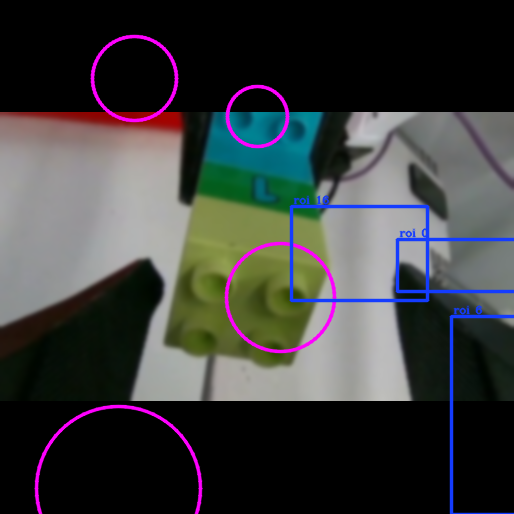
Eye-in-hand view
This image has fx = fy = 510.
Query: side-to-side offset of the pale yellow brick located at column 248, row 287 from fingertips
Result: Left 0.3 cm
